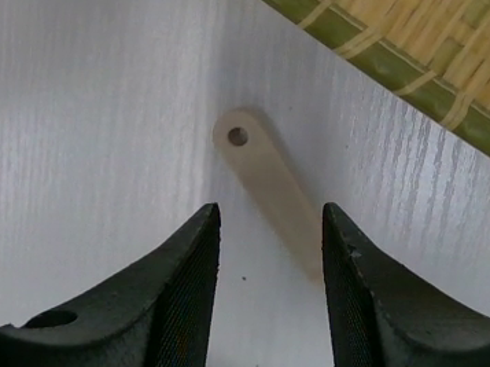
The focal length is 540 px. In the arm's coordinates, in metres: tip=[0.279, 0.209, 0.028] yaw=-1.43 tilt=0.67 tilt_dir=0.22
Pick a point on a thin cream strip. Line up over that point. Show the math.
Thin cream strip: at (254, 156)
Spot straight below the gripper: (271, 196)
Offset right in the image ~ -0.005 m
Offset up in the image ~ 0.013 m
Image right, in the arm's axes = (cos(yaw), sin(yaw)) = (cos(-1.43), sin(-1.43)) = (0.140, -0.990)
Image up, in the arm's axes = (-sin(yaw), cos(yaw)) = (0.990, 0.140)
Move = offset right * image right + offset up * image up = -0.005 * (0.140, -0.990) + 0.013 * (0.990, 0.140) = (0.012, 0.007) m
Goal = tip + move = (0.279, 0.209) + (0.012, 0.007) = (0.291, 0.216) m
Length of the move = sqrt(0.012**2 + 0.007**2) = 0.014 m
Lined up before moving (within 0.02 m)? 0.014 < 0.02, so yes
